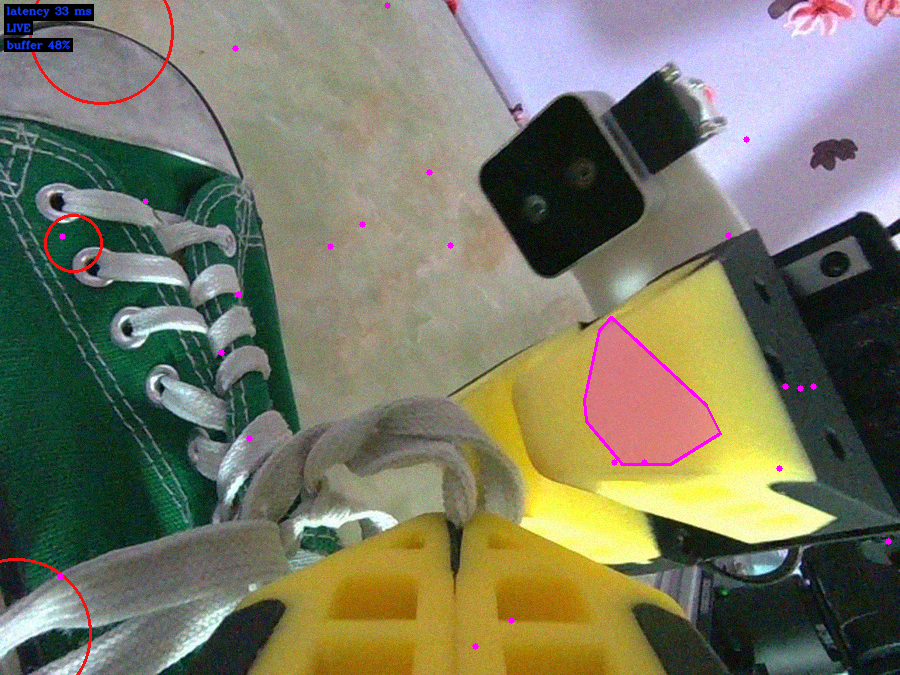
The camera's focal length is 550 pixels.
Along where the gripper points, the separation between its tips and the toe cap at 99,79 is 4 inches.
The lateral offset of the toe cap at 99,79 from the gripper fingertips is 4 inches to the left.
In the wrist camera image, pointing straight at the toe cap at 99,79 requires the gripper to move up.
